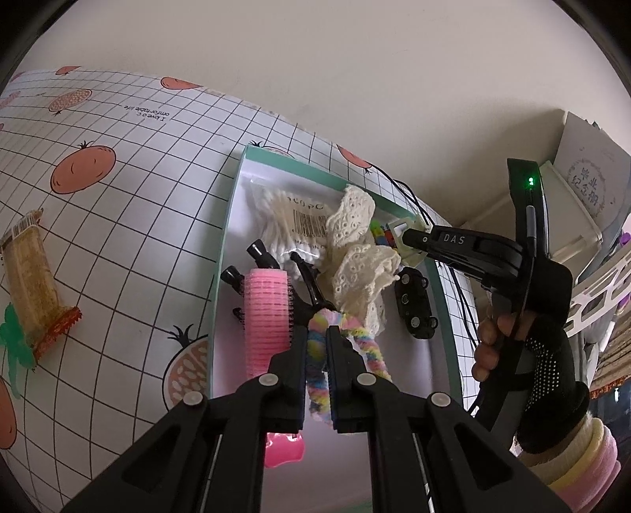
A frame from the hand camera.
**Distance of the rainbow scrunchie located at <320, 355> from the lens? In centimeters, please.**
11.0 centimeters

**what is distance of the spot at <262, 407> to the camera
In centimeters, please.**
6.6 centimeters

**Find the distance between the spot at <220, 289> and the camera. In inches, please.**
6.1 inches

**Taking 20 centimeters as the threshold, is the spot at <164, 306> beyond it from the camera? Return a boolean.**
false

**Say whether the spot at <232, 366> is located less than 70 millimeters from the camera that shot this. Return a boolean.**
false

